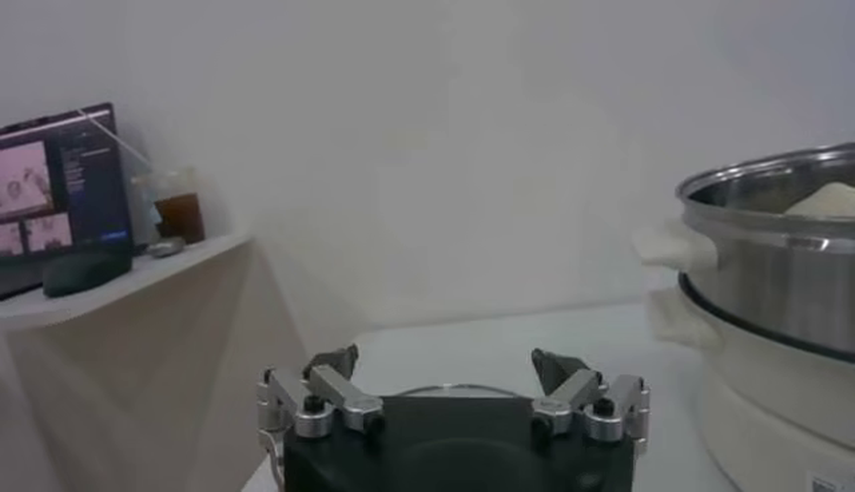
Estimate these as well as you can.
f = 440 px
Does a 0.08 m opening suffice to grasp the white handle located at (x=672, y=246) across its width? Yep
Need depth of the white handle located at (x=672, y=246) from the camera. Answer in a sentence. The white handle located at (x=672, y=246) lies at roughly 29.8 cm from the camera.
